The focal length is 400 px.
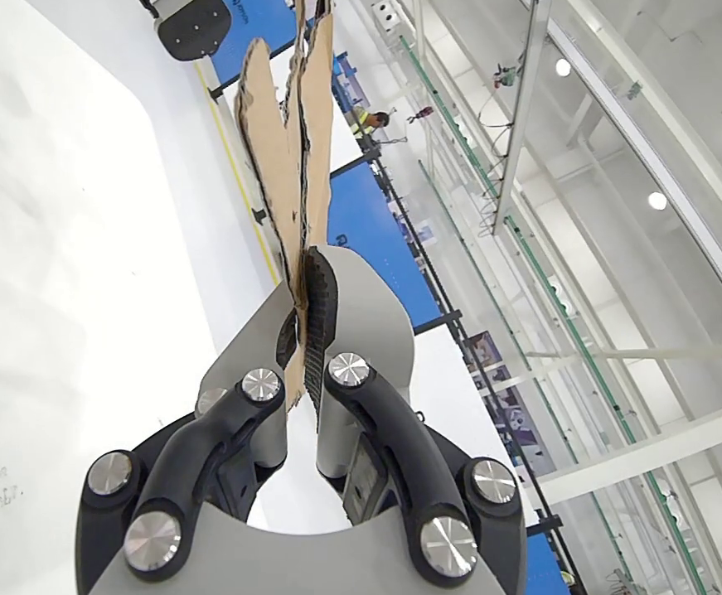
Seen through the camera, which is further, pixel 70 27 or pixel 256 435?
pixel 70 27

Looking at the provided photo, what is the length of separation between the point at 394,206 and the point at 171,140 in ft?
4.982

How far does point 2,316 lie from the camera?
0.278 metres

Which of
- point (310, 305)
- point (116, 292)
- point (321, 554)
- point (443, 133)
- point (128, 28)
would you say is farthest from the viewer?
point (443, 133)

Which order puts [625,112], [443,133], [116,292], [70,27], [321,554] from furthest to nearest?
[443,133] > [625,112] > [70,27] > [116,292] > [321,554]

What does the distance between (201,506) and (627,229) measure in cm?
568.5

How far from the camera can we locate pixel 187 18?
0.926 feet

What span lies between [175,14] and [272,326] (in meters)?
0.304

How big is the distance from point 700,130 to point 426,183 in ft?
9.329

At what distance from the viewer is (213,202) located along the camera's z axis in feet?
7.380

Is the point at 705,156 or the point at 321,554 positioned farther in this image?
the point at 705,156

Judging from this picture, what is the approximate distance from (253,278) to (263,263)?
0.843 ft

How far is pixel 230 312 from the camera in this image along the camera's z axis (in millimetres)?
1945

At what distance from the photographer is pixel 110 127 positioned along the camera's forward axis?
0.512 meters

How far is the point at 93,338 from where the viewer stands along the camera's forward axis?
1.166ft

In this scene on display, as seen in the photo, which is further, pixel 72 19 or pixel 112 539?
pixel 72 19

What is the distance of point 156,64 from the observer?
224.1 centimetres

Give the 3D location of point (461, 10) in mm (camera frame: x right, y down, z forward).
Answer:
(1222, -3542, 4832)

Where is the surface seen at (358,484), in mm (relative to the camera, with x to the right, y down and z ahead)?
(-2, 41, 89)

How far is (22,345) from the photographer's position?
28.7 centimetres

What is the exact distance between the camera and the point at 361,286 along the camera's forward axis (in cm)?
11.4

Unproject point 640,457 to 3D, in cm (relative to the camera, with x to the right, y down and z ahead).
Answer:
(176.8, 102.7, 274.3)

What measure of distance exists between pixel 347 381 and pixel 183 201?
2.113m
